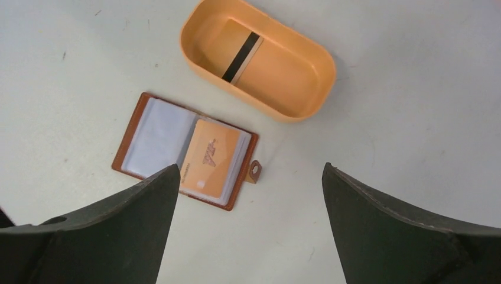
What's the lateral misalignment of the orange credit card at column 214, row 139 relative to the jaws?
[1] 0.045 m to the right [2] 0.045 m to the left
2
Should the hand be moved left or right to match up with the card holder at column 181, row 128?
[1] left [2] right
1
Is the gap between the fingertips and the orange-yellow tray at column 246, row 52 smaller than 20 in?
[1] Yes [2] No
1
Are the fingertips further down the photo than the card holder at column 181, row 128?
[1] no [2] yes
2
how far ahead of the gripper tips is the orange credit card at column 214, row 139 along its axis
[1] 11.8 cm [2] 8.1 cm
1
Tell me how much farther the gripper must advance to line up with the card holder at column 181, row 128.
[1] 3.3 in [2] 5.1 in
2
